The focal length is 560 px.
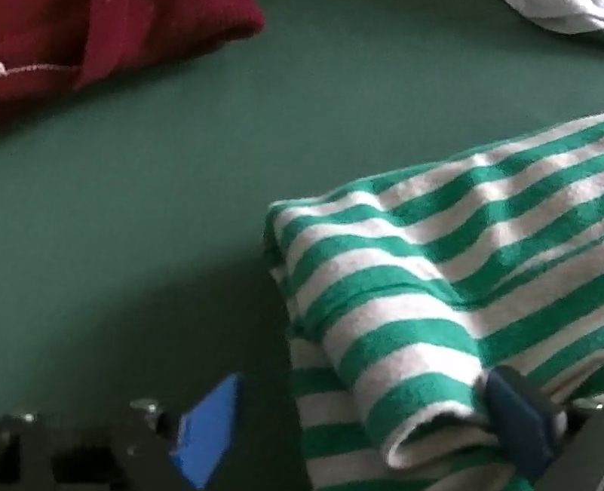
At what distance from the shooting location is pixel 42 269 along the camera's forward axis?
0.26 m

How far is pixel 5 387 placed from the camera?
217 millimetres

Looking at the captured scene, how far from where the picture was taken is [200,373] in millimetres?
207

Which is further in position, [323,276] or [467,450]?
[323,276]

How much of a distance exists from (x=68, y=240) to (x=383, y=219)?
0.526 ft

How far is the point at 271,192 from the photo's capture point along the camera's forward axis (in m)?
0.26

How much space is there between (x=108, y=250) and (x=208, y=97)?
0.12 metres

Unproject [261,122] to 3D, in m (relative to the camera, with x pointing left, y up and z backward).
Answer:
(0.022, 0.065, -0.296)

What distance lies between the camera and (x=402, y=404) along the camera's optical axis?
12.6 centimetres

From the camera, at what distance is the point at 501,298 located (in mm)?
170

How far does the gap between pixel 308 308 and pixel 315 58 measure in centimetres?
20.6

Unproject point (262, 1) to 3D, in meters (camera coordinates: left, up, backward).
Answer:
(0.032, 0.179, -0.389)

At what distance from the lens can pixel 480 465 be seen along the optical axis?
0.401 feet

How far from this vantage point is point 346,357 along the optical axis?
5.87 inches

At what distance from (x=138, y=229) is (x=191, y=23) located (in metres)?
0.14

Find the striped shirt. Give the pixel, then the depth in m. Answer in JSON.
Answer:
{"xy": [562, 271], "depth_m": 0.163}

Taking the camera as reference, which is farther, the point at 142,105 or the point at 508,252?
the point at 142,105

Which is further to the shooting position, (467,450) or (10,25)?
(10,25)
